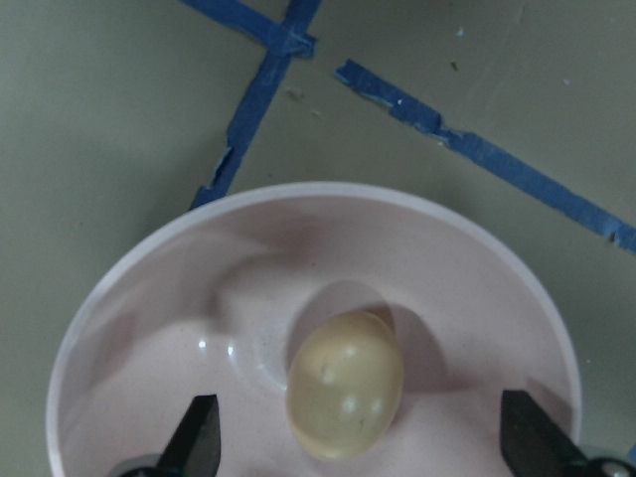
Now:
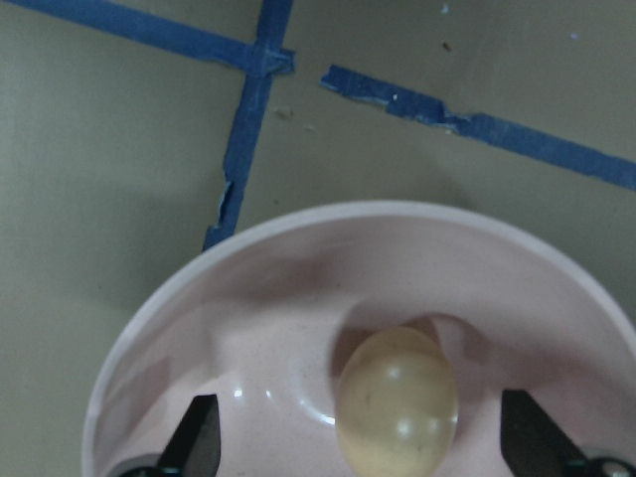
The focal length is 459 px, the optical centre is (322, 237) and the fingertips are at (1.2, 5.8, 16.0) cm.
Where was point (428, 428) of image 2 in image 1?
[373, 407]
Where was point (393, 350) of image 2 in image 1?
[353, 330]
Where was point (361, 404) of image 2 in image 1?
[316, 373]
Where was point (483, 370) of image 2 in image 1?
[429, 365]
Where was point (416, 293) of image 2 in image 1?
[383, 284]
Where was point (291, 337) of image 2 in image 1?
[259, 305]
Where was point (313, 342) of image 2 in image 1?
[278, 314]
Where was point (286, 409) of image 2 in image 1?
[240, 373]
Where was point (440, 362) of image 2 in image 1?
[394, 349]
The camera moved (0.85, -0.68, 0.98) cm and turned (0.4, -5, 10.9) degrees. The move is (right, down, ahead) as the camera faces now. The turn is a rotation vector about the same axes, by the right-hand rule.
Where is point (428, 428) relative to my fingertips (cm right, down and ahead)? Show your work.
In image 1: (373, 407)
Lens distortion: small
Corrected for the turn = (373, 407) rotated by (-0.4, 5, -10.9) degrees = (446, 397)
Parallax in y = 397 - 428 = -31 px
Pixels from centre = 397 - 237 = 160 px
Depth = (focal length × move down - pixels from centre × move ahead) / parallax = (459 × (-0.68) - 160 × 0.98) / (-31) = (-312.12 - 156.8) / (-31) = -468.92 / (-31) = 15.1 cm
Right of the camera = (x - centre x) × depth / focal length = (428 - 322) × 15.1 / 459 = 3.5 cm
Down from the camera = (y - centre y) × depth / focal length = (428 - 237) × 15.1 / 459 = 6.3 cm
Offset = (right, down, depth) - fingertips = (3.5, 6.3, 15.1) - (1.2, 5.8, 16.0) = (2.3, 0.5, -0.9) cm
Would closing now pinch that exact spot? maybe
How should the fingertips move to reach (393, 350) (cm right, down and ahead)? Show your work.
In image 1: (353, 330)
Lens distortion: small
Corrected for the turn = (353, 330) rotated by (-0.4, 5, -10.9) degrees = (411, 323)
Parallax in y = 323 - 350 = -27 px
Pixels from centre = 323 - 237 = 86 px
Depth = (focal length × move down - pixels from centre × move ahead) / parallax = (459 × (-0.68) - 86 × 0.98) / (-27) = (-312.12 - 84.28) / (-27) = -396.4 / (-27) = 14.7 cm
Right of the camera = (x - centre x) × depth / focal length = (393 - 322) × 14.7 / 459 = 2.3 cm
Down from the camera = (y - centre y) × depth / focal length = (350 - 237) × 14.7 / 459 = 3.6 cm
Offset = (right, down, depth) - fingertips = (2.3, 3.6, 14.7) - (1.2, 5.8, 16.0) = (1.1, -2.2, -1.3) cm
Would closing now pinch that exact spot? no
